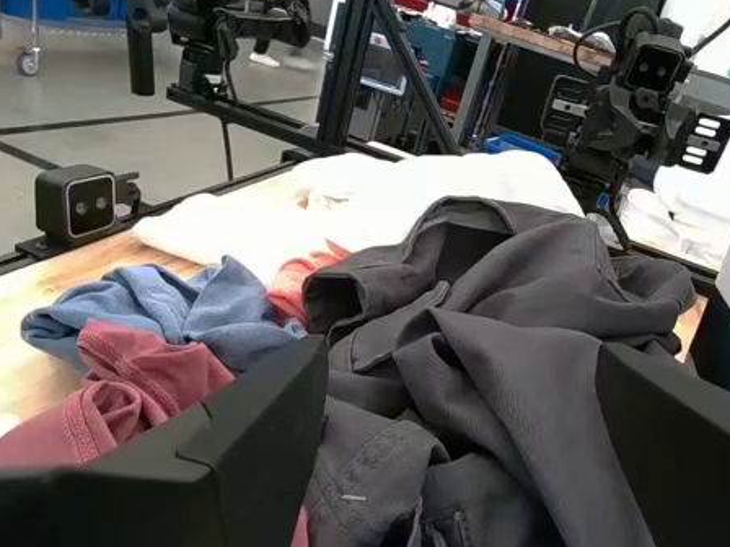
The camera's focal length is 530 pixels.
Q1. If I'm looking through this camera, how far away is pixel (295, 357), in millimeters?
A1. approximately 95 millimeters

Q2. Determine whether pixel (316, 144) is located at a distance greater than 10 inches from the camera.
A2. yes

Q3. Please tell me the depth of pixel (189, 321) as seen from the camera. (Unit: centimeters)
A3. approximately 31.6 centimeters

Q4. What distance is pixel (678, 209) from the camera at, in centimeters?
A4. approximately 171.5 centimeters

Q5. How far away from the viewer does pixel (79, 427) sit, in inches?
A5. approximately 8.4 inches

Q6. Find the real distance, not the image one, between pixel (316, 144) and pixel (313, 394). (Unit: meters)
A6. approximately 0.741 meters

